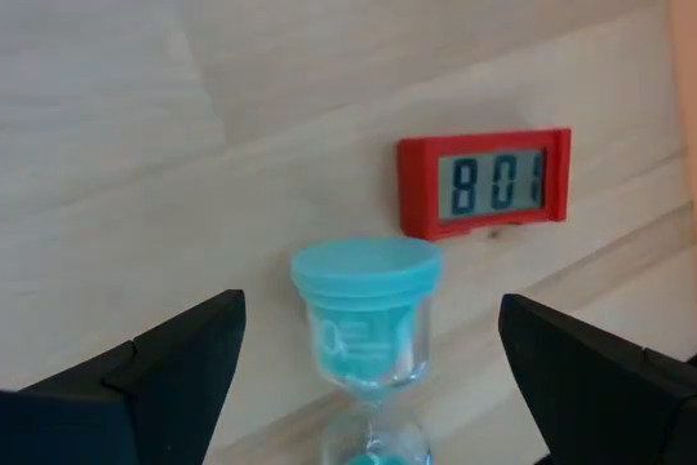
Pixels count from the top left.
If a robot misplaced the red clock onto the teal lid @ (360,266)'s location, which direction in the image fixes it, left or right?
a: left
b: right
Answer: b: right
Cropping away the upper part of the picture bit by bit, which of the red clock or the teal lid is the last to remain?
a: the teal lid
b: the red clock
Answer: a: the teal lid
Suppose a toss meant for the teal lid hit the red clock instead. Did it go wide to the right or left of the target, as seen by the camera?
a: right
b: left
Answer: a: right
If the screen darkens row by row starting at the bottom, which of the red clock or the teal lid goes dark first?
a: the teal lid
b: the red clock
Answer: a: the teal lid
